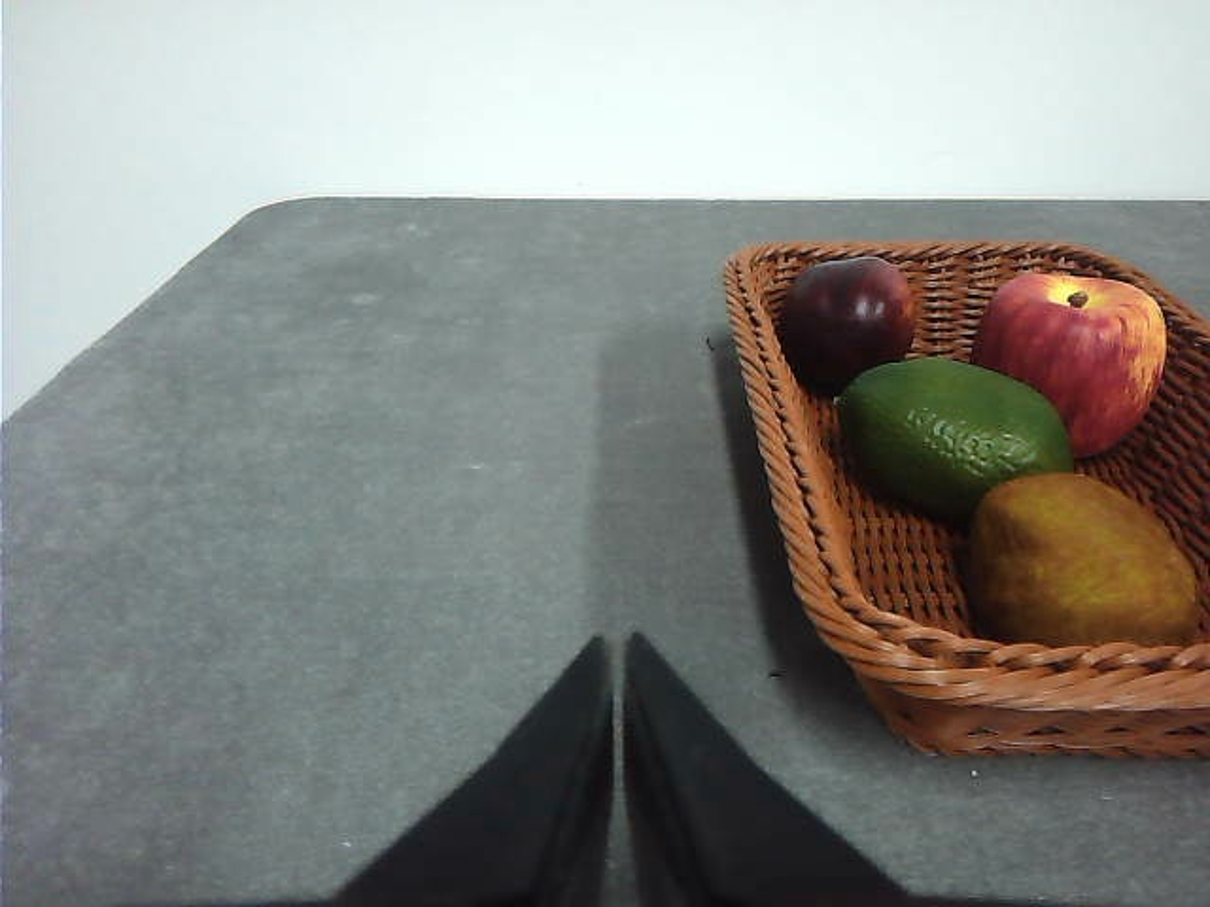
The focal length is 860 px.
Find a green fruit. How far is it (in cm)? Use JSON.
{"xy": [938, 429], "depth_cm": 30.2}
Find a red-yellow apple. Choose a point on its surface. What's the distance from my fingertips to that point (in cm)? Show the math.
Where the fingertips would meet: pixel (626, 660), depth ≈ 12.3 cm
Red-yellow apple: pixel (1082, 339), depth ≈ 32.4 cm
Forward = object depth − fingertip depth = 32.4 − 12.3 = 20.1 cm
Right of the fingertips ≈ 17.3 cm
Down from the fingertips ≈ -7.3 cm
Straight-line distance = √(forward² + right² + down²) = √(20.1² + 17.3² + (-7.3)²) = 27.5 cm
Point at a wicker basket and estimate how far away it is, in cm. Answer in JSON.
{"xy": [872, 562], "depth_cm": 30.4}
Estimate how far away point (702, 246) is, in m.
0.614
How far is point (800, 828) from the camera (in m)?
0.075
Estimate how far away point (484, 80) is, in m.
0.653
